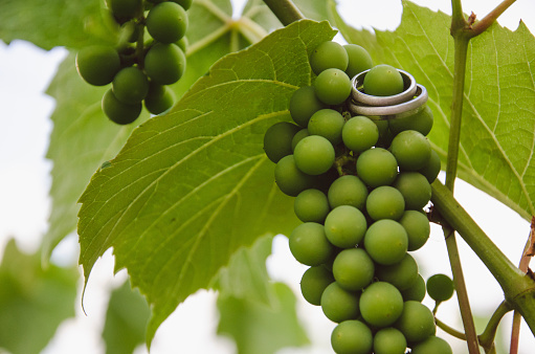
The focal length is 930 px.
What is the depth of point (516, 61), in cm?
33.5
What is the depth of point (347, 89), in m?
0.260
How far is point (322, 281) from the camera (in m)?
0.254
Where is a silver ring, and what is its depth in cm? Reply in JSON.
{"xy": [393, 108], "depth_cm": 25.5}
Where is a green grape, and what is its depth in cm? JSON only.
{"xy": [386, 242], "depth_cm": 23.8}
